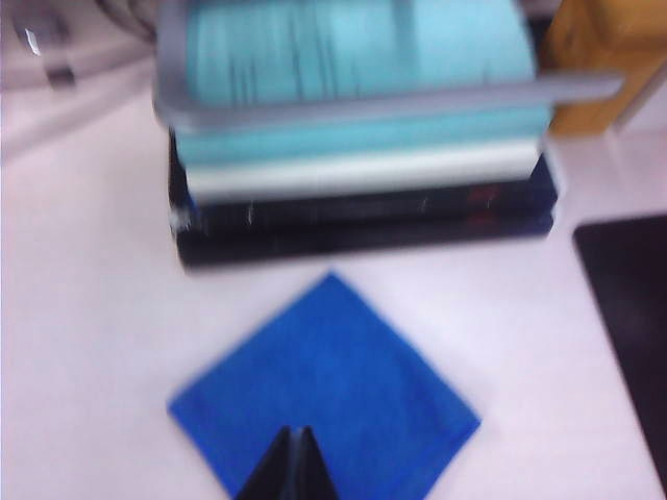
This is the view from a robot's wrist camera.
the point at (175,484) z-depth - 31.6cm
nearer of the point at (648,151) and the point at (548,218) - the point at (548,218)
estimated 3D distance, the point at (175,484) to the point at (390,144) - 27.3cm
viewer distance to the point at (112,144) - 43.3cm
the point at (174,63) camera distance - 33.6cm
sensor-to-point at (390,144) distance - 33.3cm
